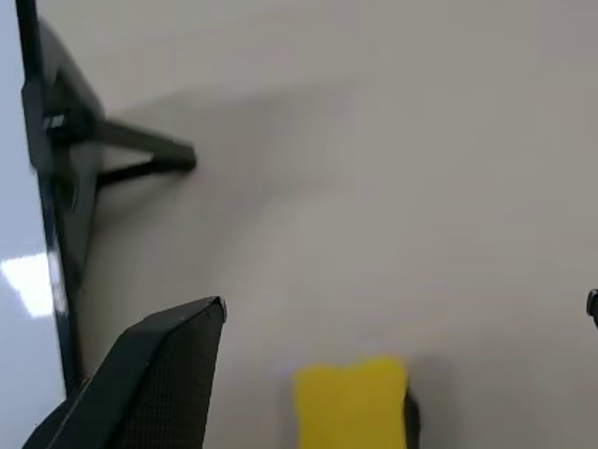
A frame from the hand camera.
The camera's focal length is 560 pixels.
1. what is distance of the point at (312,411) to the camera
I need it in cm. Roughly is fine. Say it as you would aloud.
sixteen centimetres
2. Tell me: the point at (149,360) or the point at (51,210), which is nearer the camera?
the point at (149,360)
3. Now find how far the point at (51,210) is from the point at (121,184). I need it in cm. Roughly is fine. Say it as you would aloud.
eight centimetres
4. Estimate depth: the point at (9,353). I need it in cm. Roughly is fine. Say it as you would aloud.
eighteen centimetres
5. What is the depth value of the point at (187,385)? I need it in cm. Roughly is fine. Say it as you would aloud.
eight centimetres
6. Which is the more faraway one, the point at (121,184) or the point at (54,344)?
the point at (121,184)
